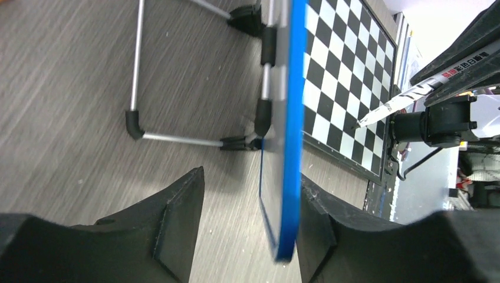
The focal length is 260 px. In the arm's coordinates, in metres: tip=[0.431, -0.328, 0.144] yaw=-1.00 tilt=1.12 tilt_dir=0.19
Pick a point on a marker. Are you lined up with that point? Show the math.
Marker: at (433, 82)
Where the gripper would land, going straight down: (170, 172)
Gap right in the picture ≈ 0.108 m
Gap up in the picture ≈ 0.060 m
Picture right, in the arm's axes = (cos(yaw), sin(yaw)) = (cos(-1.00), sin(-1.00)) = (0.540, -0.841)
Picture up, in the arm's axes = (-sin(yaw), cos(yaw)) = (0.841, 0.540)
Move = gap right × picture right + gap up × picture up = 0.108 × (0.540, -0.841) + 0.060 × (0.841, 0.540) = (0.109, -0.058) m
Target = tip + move = (0.431, -0.328) + (0.109, -0.058) = (0.540, -0.386) m
Length of the move = √(0.109² + (-0.058)²) = 0.123 m
Lined up (within 0.02 m)? 0.123 ≥ 0.02, so no
